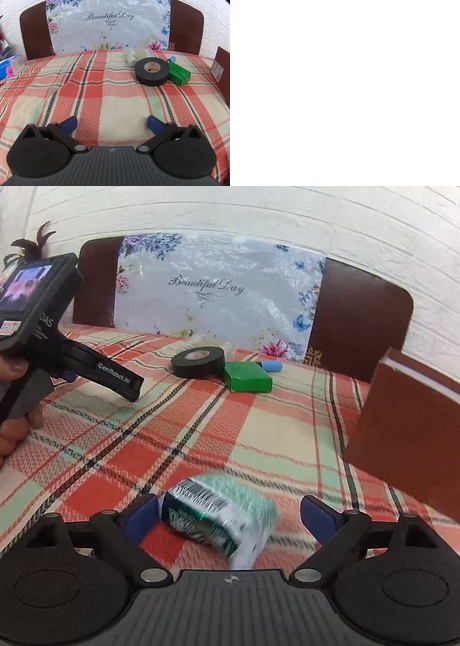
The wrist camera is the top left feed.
Can you see whether the floral plastic bag at [107, 25] or the blue-capped tube at [171, 59] is farther from the camera?
The floral plastic bag is farther.
Let me know the depth of the black tape roll at [151, 71].
19.0 cm or so.
Say whether the green box at [179, 74] is located less than 8 cm from the camera that shot this.
no
Tell me how far into the scene the spot at [46, 149] sits, measured from the camera.
Approximately 5.3 cm.
Give me the depth of the spot at [181, 47].
Around 35.2 cm.
In this picture, how far from the camera is the spot at [162, 60]?
Looks like 20.0 cm.
